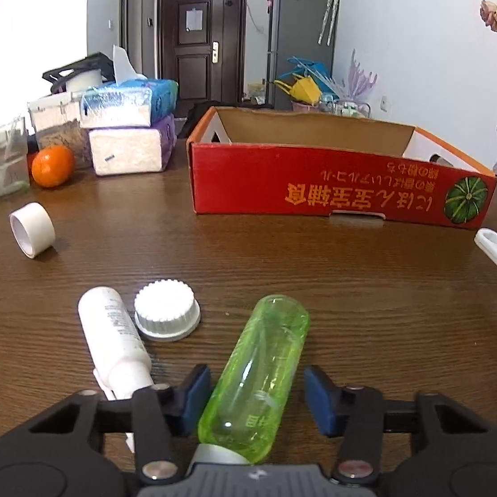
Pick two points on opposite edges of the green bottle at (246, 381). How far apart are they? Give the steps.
True size ≈ 2.9 cm
Endpoints: (221, 373), (288, 396)
Apparent size = √((288 - 221)² + (396 - 373)²) = 71 px
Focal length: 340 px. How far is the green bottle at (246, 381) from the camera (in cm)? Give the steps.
Depth = focal length · true size / apparent size = 340 · 2.9 / 71 = 13.9 cm
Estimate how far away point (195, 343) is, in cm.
19.1
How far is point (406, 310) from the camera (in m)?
0.221
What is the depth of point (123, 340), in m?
0.156
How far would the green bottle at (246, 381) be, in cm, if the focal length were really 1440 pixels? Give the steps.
Depth = focal length · true size / apparent size = 1440 · 2.9 / 71 = 58.8 cm
